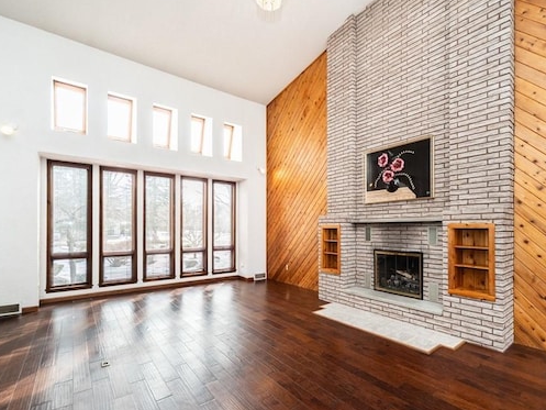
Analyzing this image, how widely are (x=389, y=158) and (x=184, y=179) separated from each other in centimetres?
441

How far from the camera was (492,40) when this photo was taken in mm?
3256

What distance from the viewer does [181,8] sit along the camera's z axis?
447cm

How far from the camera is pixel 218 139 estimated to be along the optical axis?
6.43m

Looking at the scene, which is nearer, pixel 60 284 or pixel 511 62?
pixel 511 62

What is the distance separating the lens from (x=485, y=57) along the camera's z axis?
332cm

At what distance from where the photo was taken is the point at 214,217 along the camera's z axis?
6716 mm

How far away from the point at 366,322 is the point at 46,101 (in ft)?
20.4

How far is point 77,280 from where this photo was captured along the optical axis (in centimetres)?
500

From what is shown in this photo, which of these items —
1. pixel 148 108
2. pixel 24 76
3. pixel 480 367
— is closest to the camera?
pixel 480 367

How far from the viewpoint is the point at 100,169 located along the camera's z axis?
17.3 ft

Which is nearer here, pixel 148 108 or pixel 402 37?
pixel 402 37

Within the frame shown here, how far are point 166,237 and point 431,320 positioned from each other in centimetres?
515

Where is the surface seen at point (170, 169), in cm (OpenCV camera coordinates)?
(-224, -76, 580)

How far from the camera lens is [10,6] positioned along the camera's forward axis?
13.4ft

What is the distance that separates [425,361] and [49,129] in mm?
6332

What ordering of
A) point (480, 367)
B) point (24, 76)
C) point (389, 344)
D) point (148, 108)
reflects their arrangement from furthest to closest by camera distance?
1. point (148, 108)
2. point (24, 76)
3. point (389, 344)
4. point (480, 367)

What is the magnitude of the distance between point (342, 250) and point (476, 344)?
2.15 meters

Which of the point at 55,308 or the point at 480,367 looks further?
the point at 55,308

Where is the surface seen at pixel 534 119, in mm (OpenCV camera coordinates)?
(2886, -943, 3080)

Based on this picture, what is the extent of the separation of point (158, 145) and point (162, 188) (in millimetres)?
938

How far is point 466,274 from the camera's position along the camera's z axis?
3.46 metres

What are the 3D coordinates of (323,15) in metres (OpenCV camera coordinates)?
(0.90, -3.40, 4.95)
